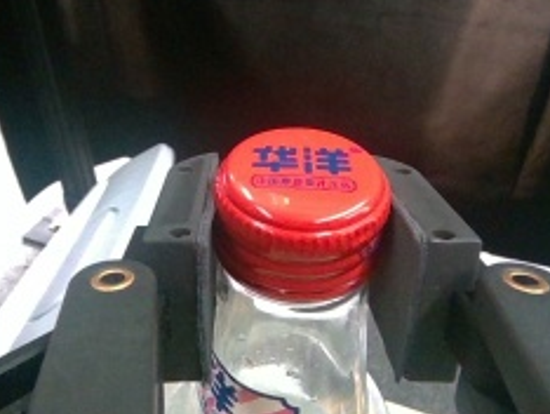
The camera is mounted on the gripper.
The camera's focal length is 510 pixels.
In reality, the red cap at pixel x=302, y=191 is 3 cm wide.
